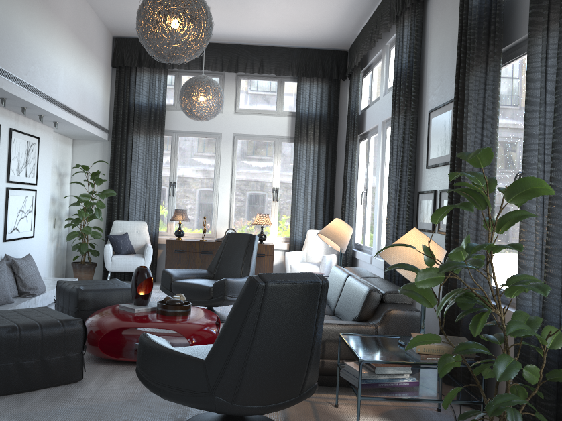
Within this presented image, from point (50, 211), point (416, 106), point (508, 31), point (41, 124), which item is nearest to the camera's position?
point (508, 31)

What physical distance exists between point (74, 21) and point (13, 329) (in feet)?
13.2

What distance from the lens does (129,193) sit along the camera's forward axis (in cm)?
796

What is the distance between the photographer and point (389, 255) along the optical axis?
310cm

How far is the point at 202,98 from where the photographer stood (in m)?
6.40

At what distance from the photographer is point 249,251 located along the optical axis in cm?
585

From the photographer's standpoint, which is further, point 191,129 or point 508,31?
point 191,129

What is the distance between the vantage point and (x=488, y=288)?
10.9ft

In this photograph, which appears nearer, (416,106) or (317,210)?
(416,106)

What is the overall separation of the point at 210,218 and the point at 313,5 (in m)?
3.21

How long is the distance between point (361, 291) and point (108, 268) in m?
4.32

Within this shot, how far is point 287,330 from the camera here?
249cm

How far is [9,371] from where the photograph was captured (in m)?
3.19

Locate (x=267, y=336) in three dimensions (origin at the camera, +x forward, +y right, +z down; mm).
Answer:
(2451, -54, 519)

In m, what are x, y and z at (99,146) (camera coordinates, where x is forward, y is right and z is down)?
(8.05, -2.48, -0.88)

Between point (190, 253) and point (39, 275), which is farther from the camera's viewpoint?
point (190, 253)

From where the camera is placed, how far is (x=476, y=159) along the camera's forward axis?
2.19 m

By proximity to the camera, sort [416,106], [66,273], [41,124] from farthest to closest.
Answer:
[66,273], [41,124], [416,106]

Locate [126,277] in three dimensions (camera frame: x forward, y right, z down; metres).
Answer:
(7.97, -2.09, 0.90)

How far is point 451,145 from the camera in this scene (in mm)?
3916

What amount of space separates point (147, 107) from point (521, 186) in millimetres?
6537

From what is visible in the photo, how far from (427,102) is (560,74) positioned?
7.51 feet

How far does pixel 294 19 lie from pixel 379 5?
1126 mm
